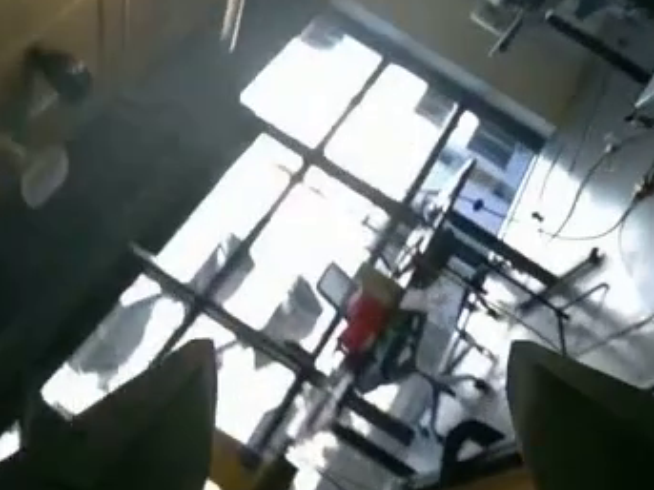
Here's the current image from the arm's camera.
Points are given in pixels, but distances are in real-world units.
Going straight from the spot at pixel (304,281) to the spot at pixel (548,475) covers 3.50m.
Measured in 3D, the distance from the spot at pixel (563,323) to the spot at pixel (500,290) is 0.70m.
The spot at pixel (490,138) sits 4.09m from the camera.
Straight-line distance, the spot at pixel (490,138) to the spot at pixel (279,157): 1.39m.
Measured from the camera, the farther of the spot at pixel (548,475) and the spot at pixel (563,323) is the spot at pixel (563,323).
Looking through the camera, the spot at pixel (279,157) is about 3.85m away.
